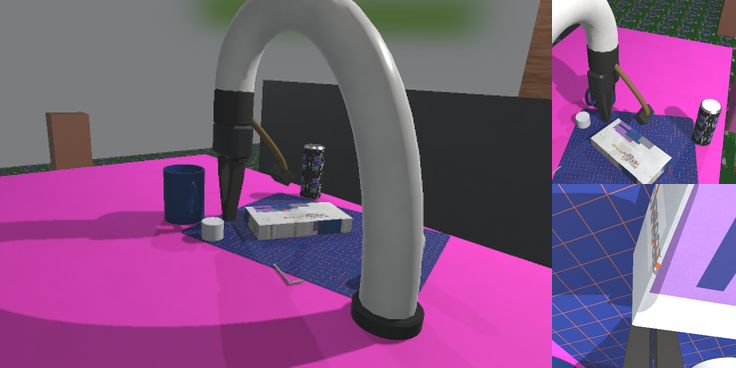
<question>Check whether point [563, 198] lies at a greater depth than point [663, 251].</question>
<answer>yes</answer>
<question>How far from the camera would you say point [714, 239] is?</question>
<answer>6.4 centimeters</answer>
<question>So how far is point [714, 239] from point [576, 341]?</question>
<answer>10.5 centimeters</answer>
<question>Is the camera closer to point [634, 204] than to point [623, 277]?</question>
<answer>yes</answer>
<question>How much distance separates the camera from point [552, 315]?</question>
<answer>13.5 centimeters</answer>
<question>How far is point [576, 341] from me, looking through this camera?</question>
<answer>15.0 centimeters</answer>
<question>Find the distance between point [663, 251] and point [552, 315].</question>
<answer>8.3 centimeters</answer>
